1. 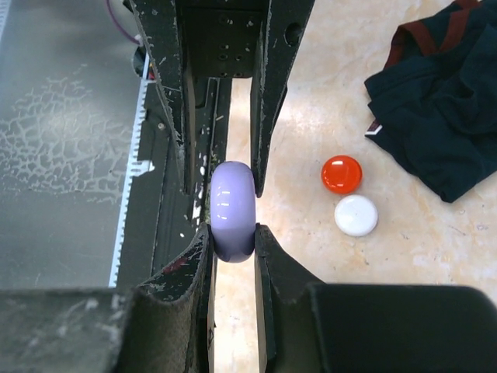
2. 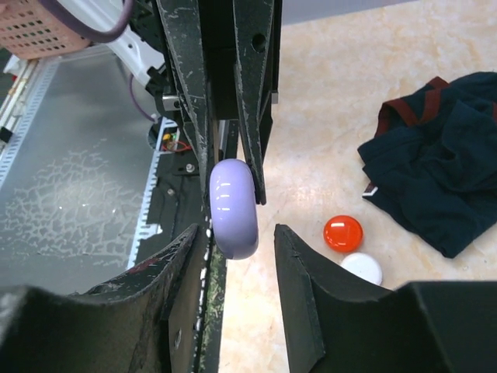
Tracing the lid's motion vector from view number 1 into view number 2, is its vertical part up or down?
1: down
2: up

1: down

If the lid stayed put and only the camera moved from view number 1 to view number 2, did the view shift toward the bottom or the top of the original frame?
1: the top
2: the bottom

1: the top

